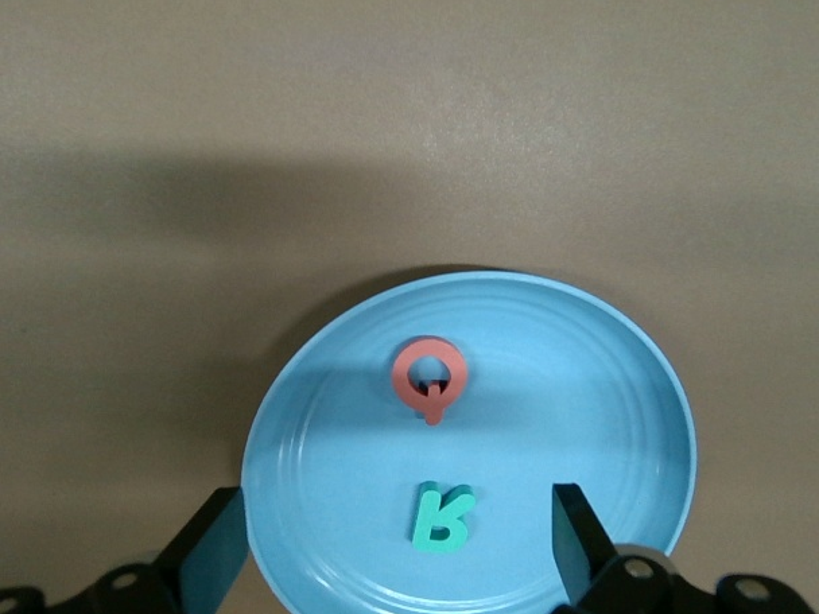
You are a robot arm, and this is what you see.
Operator question: is the blue plate @ (573, 397) to the gripper's left in this view? -> No.
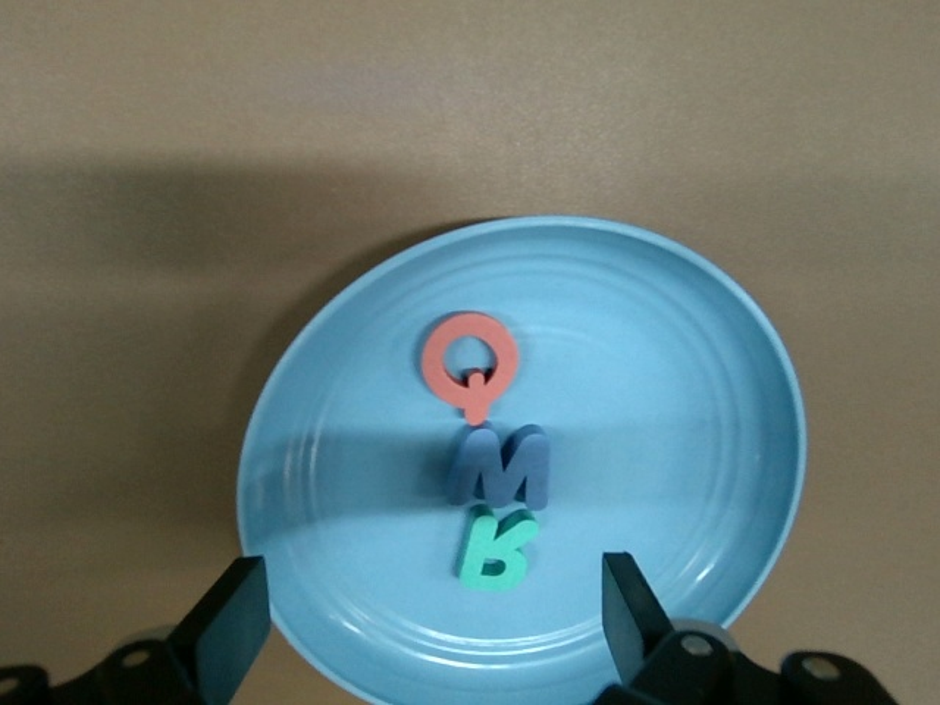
Operator question: is the blue plate @ (657, 381) to the gripper's left in this view? -> No.
